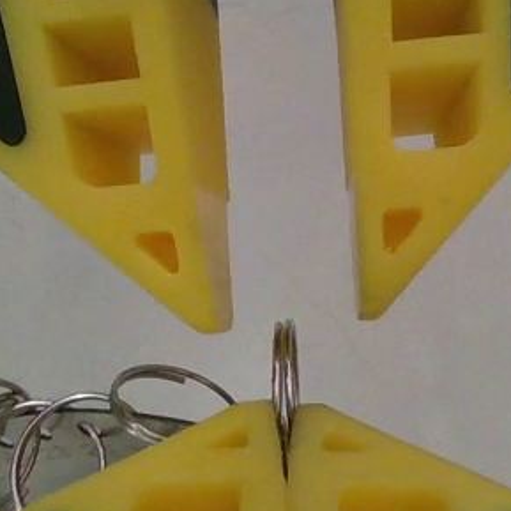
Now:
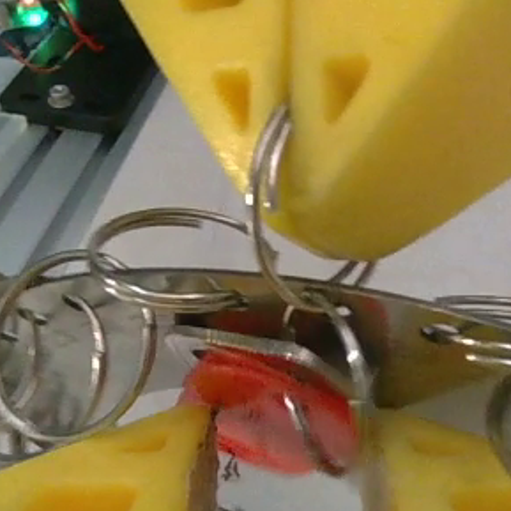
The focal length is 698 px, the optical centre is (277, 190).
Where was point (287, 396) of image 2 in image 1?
moved
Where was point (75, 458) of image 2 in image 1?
on the gripper
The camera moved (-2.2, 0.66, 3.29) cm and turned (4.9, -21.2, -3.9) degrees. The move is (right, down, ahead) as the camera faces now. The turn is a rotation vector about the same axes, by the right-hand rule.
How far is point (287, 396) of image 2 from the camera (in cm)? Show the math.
In image 1: it moved, so can't triangulate
Depth ≈ 9.0 cm
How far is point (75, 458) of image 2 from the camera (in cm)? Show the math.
In image 1: it moves with the camera, so can't triangulate
Depth ≈ 7.5 cm
